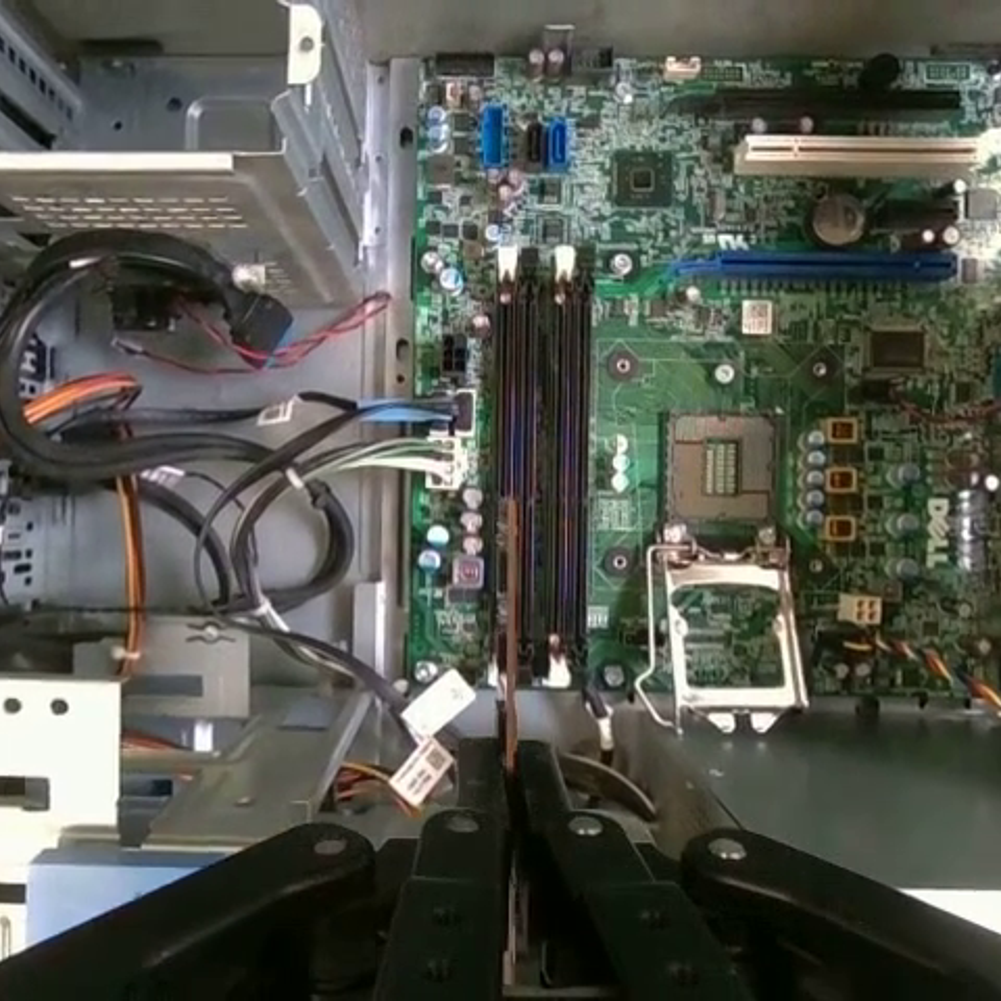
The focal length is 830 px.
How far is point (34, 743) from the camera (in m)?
0.172
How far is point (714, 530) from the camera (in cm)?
31.3
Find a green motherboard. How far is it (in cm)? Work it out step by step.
Pixel: (820, 407)
Edge pixels: (416, 367), (993, 379)
Span in the image = √((993 − 416)² + (379 − 367)²) = 577 px
True span ≈ 22.2 cm
Depth = focal length × true span ÷ span in the image = 830 × 22.2 ÷ 577 = 31.9 cm
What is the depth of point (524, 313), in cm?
30.8
